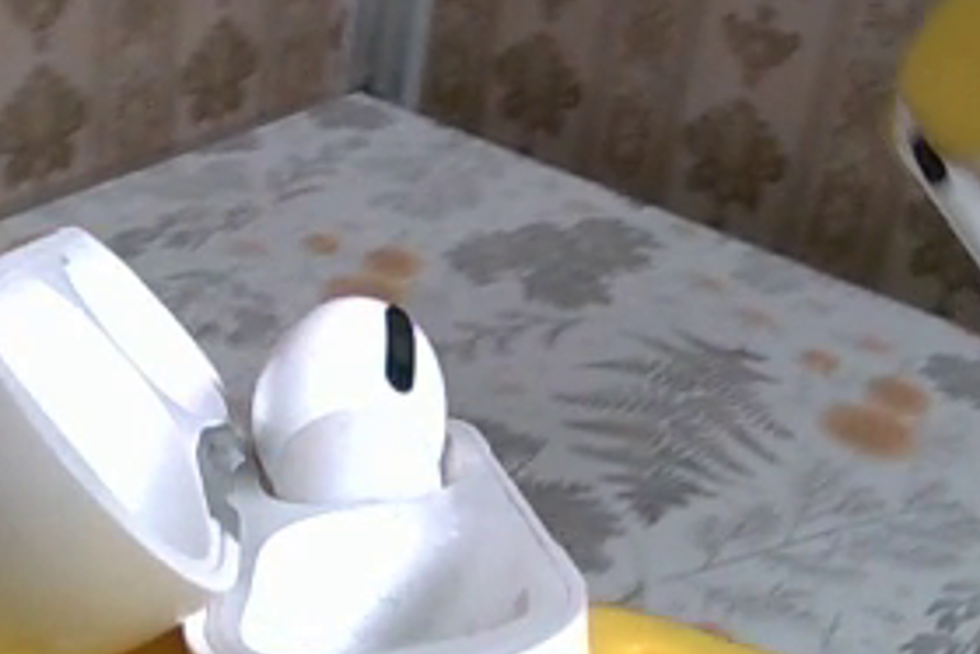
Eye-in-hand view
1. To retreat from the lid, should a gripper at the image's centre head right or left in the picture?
right
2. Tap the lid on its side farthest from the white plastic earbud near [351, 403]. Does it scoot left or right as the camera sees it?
right
